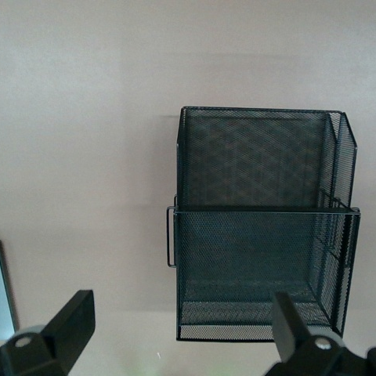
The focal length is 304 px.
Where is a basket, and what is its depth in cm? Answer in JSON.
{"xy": [259, 227], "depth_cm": 55.8}
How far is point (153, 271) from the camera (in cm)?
58.0
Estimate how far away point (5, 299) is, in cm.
57.9
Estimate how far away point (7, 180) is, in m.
0.536
